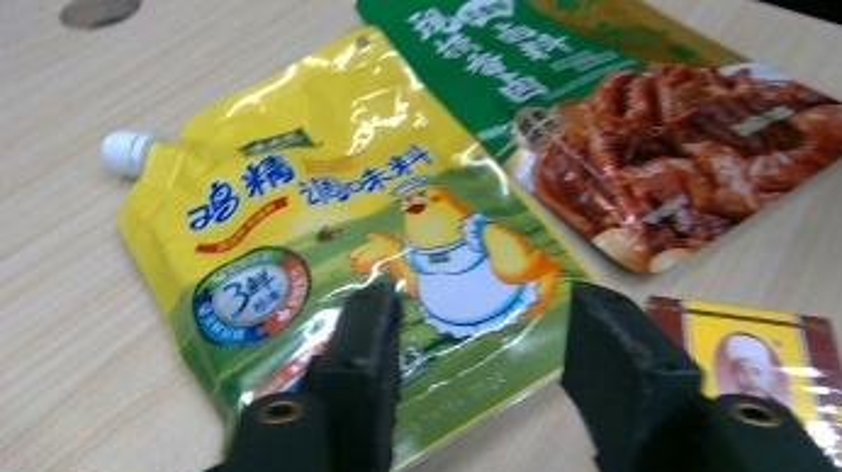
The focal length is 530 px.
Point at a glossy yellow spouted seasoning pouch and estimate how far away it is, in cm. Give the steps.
Position in the image: (322, 188)
Endpoints: (185, 360), (501, 172)
Span in the image = √((501 - 185)² + (360 - 172)²) = 368 px
Real span ≈ 14.3 cm
Depth = focal length · real span / span in the image = 530 · 14.3 / 368 = 20.6 cm
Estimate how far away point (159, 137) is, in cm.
23.8
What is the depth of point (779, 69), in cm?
28.7
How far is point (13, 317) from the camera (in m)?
0.204
